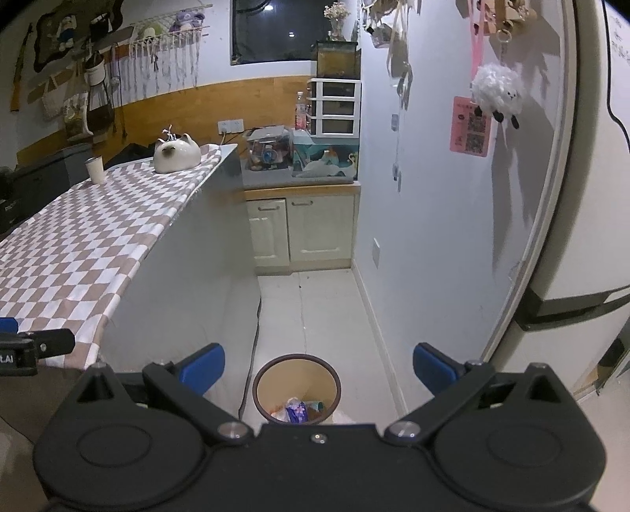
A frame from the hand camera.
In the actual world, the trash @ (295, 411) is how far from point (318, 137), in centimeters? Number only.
116.0
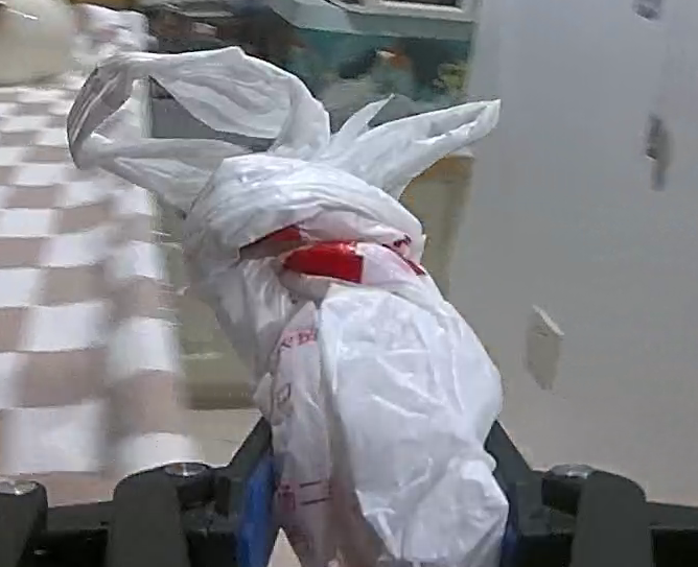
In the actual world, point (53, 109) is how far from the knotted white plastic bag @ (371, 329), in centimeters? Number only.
58.1
